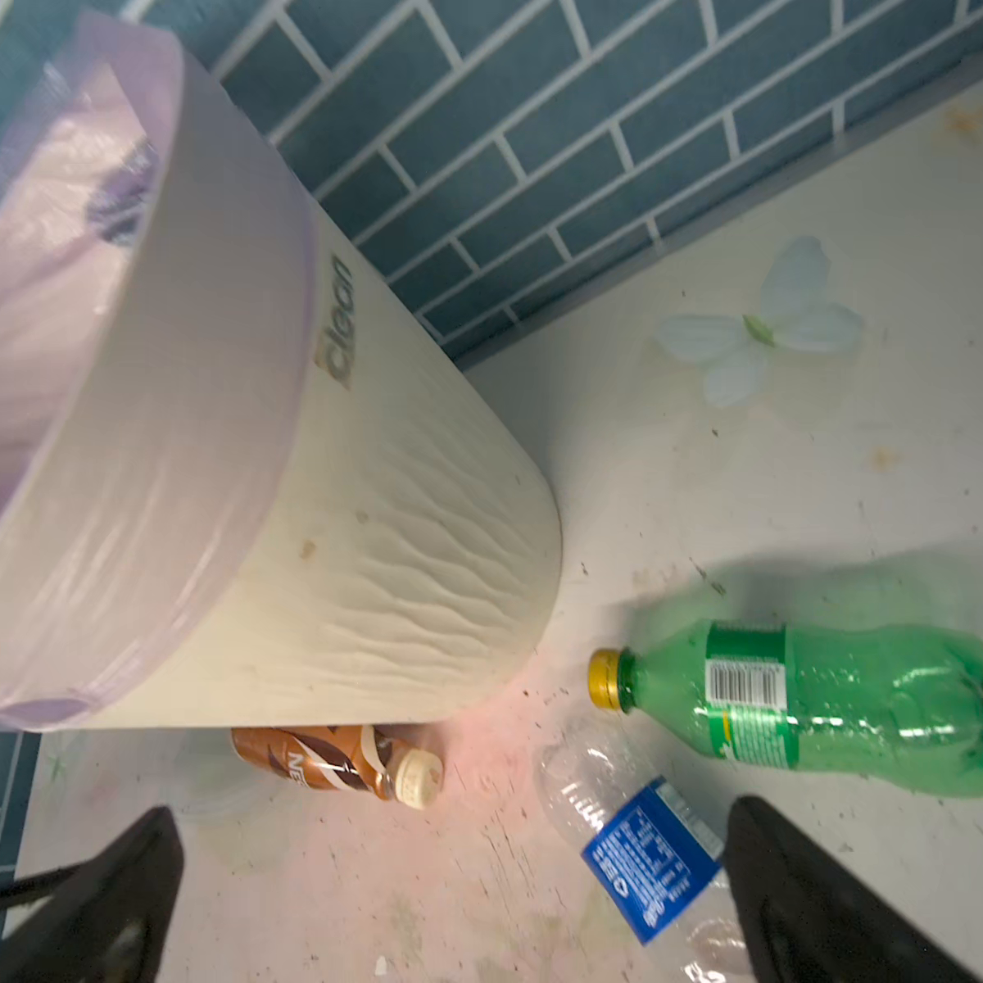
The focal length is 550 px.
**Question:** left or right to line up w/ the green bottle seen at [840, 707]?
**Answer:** right

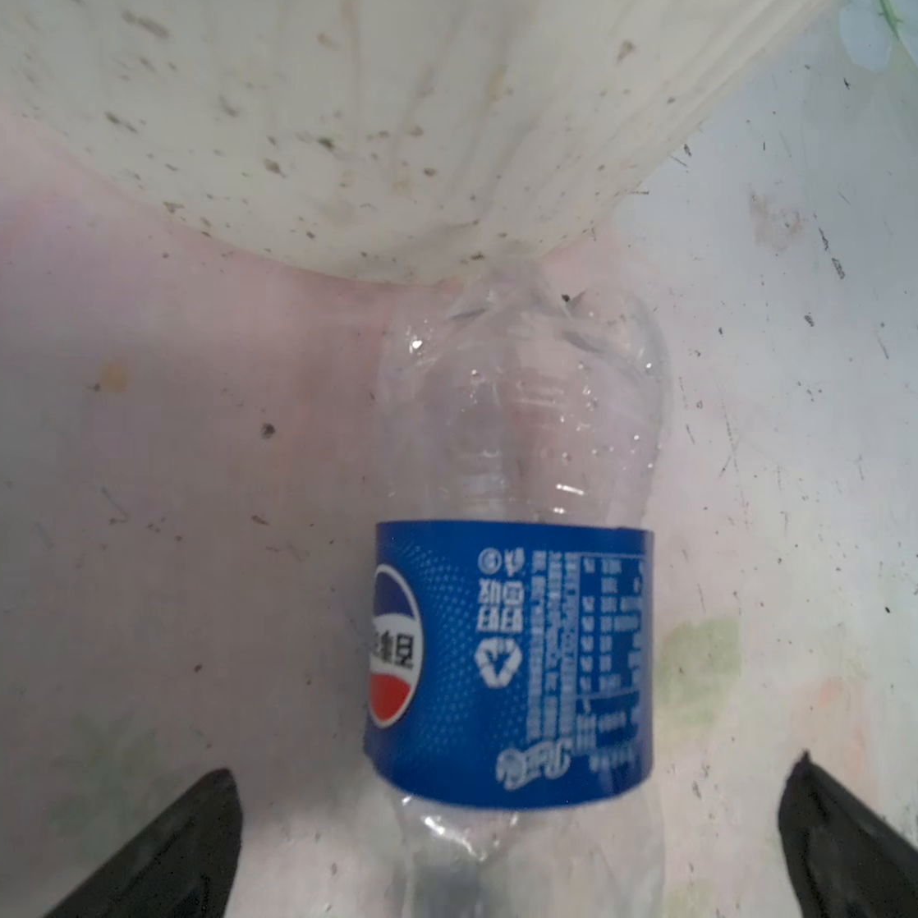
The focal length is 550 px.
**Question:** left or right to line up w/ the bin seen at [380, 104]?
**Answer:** left

